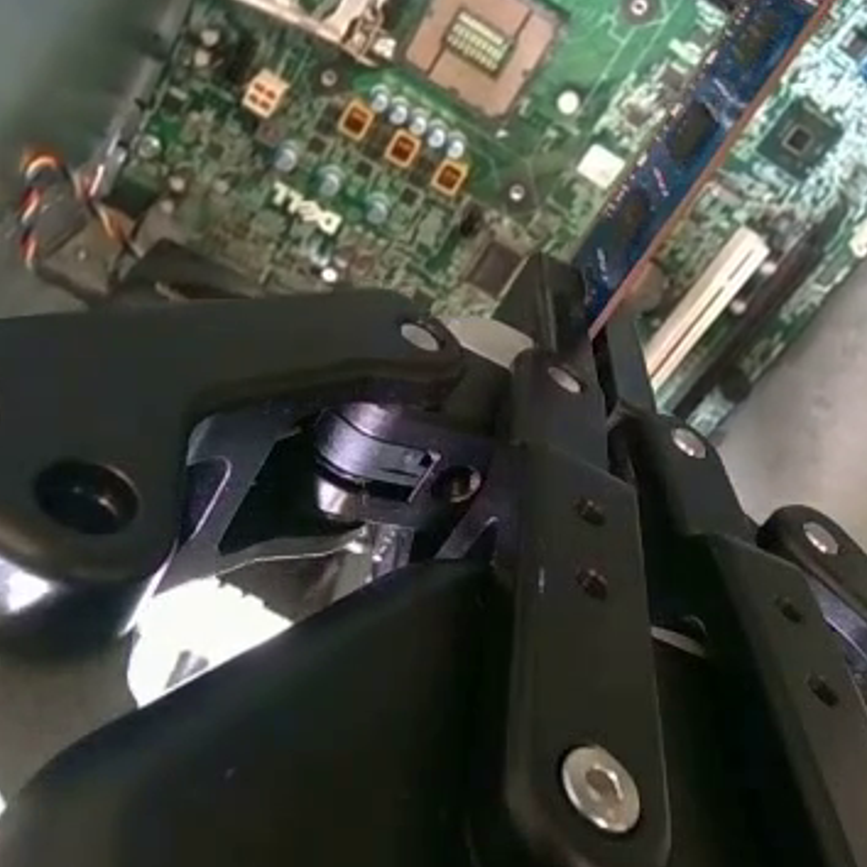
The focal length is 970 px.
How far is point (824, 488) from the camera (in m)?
0.313
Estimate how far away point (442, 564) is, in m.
0.088
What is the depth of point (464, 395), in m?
0.118
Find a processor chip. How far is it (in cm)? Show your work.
Position in the image: (483, 37)
Opposite edges: (428, 6), (532, 71)
Span in pixels = sqrt((532 - 428)^2 + (71 - 6)^2) = 123 px
Actual span: about 3.9 cm
Depth = focal length * actual span / span in pixels = 970 * 3.9 / 123 = 30.8 cm
